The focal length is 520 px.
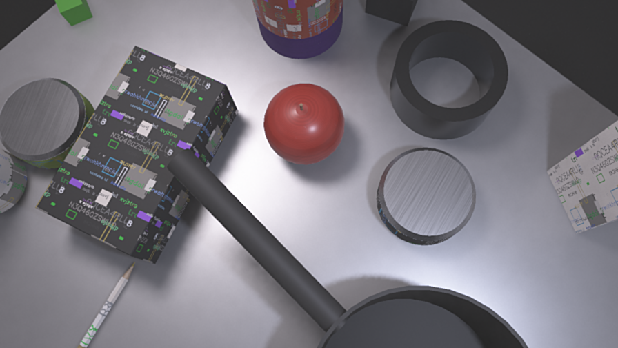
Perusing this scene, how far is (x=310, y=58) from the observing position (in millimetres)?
535

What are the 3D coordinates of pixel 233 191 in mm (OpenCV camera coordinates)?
(-73, 17, 500)

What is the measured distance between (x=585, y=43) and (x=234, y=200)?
1.26 meters

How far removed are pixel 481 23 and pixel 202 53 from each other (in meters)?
0.29

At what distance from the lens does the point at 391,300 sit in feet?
1.51

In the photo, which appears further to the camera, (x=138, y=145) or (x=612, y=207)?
(x=138, y=145)

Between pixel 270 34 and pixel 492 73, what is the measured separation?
212mm

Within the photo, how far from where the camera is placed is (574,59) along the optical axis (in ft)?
4.32

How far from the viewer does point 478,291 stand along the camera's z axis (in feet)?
1.52

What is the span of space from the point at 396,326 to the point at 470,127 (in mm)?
193

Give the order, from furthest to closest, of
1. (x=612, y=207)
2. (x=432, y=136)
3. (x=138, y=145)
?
(x=432, y=136)
(x=138, y=145)
(x=612, y=207)

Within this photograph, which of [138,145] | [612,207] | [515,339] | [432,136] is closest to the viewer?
[515,339]

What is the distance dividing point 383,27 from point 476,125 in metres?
0.14

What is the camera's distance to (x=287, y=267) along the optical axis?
37.5 centimetres

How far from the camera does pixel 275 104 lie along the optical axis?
0.46m

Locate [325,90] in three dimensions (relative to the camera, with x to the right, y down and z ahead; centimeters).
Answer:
(1.5, -7.4, 46.5)

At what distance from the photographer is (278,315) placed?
1.532 ft

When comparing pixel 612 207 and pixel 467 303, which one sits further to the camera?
pixel 612 207

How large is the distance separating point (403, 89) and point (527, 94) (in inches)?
5.45

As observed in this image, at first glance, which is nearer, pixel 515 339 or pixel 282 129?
pixel 515 339

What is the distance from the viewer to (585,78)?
4.269 feet

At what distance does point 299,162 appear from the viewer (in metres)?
0.47

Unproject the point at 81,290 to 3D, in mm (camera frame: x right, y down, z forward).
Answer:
(-210, 108, 481)
